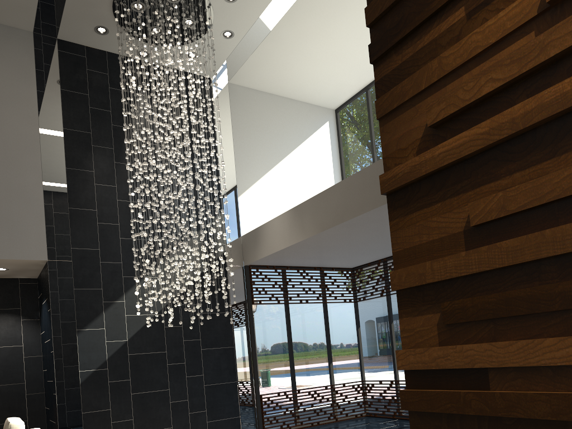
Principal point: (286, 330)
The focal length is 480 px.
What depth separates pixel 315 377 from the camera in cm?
854

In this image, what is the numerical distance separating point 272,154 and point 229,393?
4236 millimetres

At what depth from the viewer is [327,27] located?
6975mm

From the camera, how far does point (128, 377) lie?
6.80m

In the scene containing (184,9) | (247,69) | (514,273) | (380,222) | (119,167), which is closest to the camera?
(514,273)

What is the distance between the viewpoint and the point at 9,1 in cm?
597

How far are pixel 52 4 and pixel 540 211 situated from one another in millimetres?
7348

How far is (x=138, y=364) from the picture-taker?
6892 mm

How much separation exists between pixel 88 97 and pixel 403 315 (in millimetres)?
7281

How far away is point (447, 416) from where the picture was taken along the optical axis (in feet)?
3.42

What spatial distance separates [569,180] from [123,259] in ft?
22.2

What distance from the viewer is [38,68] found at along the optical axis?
653 cm

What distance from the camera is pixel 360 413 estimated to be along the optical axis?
9006mm

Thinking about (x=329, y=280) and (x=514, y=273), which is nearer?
(x=514, y=273)

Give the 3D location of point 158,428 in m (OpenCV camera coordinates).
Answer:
(-1.84, 1.41, 6.96)

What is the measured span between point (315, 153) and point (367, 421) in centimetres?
501

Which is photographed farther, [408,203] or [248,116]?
[248,116]

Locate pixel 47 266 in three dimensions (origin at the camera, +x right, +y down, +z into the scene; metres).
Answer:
(-3.15, -0.85, 6.38)

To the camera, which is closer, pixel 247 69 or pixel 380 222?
pixel 380 222

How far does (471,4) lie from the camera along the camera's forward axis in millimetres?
947

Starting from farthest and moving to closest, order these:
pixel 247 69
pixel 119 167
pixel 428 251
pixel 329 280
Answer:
pixel 329 280 → pixel 247 69 → pixel 119 167 → pixel 428 251

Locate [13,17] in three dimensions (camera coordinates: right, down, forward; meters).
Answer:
(-3.52, -4.05, 6.23)

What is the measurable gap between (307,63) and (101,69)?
3.17m
